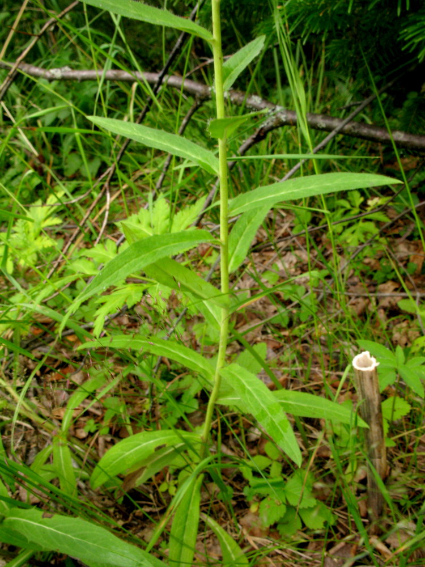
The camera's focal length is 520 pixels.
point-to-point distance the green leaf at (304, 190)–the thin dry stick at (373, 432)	23 centimetres
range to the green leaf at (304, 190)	38 centimetres
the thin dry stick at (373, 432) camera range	47 centimetres
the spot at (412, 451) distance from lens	54 centimetres
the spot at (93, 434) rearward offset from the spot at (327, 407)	19 centimetres
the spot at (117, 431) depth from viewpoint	62 centimetres
